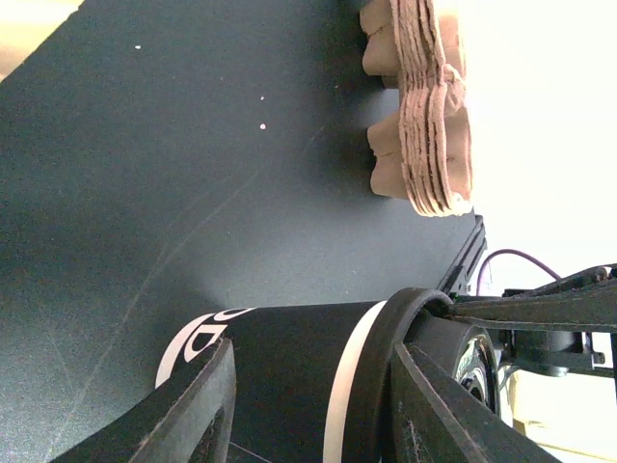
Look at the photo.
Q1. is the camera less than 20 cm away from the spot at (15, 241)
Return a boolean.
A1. True

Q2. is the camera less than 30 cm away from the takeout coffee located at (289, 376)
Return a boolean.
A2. True

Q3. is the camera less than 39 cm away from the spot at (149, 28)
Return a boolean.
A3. True

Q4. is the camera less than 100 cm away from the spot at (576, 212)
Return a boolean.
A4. True

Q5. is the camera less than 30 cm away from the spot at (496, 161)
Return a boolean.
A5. False

